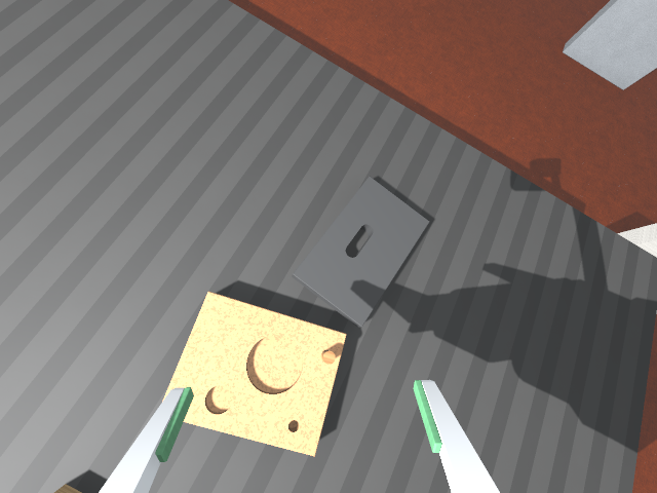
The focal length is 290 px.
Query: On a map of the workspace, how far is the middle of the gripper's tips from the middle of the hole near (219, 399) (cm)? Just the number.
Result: 5.0
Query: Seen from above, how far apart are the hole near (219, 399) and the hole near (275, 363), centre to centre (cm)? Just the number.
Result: 4.0
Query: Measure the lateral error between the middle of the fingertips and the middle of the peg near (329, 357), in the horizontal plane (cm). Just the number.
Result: 2.6
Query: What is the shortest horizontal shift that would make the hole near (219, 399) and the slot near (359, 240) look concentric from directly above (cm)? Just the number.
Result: 14.9
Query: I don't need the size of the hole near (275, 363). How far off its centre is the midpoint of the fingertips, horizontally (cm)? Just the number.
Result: 1.0
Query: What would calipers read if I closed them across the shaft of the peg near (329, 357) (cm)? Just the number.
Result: 0.8
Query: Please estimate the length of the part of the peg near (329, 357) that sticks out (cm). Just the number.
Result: 0.9
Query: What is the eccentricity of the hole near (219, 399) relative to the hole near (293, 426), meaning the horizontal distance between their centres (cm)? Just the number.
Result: 5.1
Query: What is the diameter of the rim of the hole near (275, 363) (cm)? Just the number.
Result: 3.8
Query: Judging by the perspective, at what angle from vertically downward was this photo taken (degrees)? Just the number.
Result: 18
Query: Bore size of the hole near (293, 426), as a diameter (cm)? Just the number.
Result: 0.7
